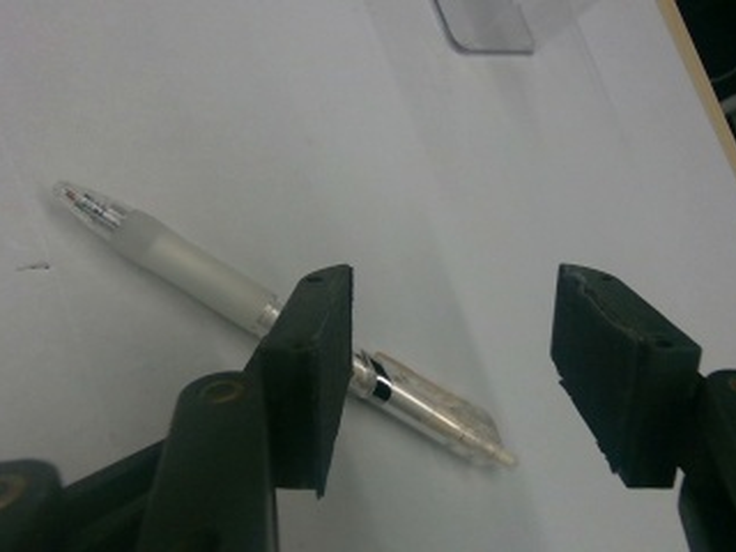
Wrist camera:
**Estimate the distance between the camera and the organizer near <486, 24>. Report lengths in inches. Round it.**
Looks like 9 in.

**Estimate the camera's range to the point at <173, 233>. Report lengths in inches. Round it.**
5 in, roughly.

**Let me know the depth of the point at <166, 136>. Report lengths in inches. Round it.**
About 6 in.

